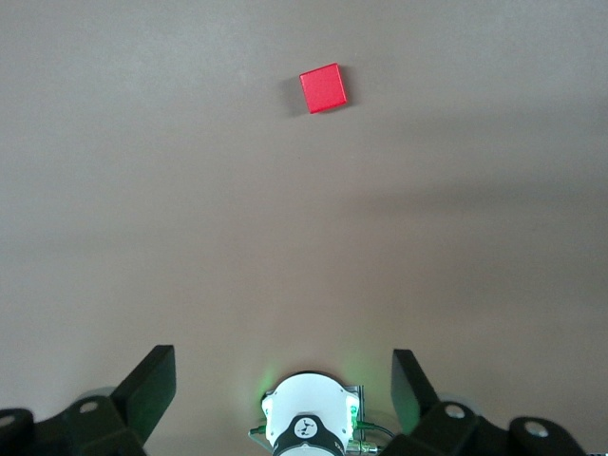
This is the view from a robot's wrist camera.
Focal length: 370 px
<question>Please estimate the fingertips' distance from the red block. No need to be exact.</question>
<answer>Roughly 39 cm.</answer>
